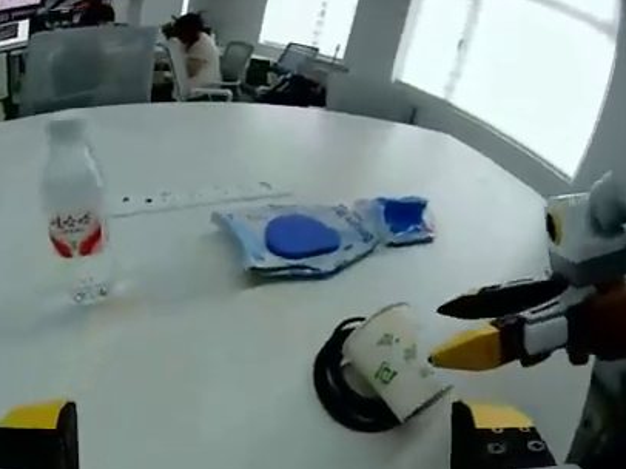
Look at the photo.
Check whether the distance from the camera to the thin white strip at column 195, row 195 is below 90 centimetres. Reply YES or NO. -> YES
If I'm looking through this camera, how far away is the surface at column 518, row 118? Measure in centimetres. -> 191.4 centimetres from the camera.
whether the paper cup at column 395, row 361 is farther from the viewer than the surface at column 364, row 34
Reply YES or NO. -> NO
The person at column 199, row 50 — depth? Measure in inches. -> 81.7 inches or so.
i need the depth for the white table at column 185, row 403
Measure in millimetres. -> About 220 millimetres.
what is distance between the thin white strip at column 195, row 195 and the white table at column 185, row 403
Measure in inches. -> They're about 12.9 inches apart.
